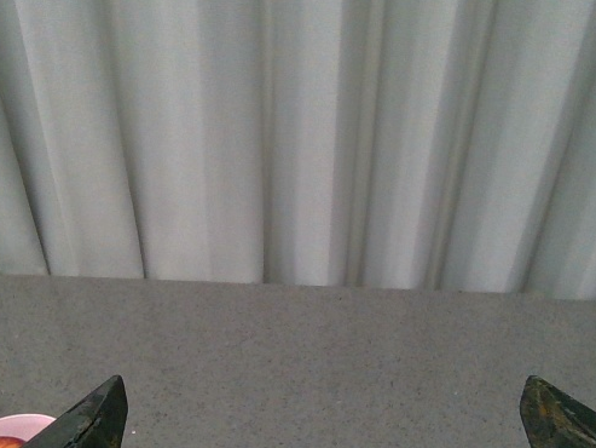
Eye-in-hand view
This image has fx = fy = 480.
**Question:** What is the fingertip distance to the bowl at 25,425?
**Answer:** approximately 15.5 inches

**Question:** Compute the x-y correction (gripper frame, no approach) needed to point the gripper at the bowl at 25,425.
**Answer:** left: 8.8 inches, then down: 9.6 inches

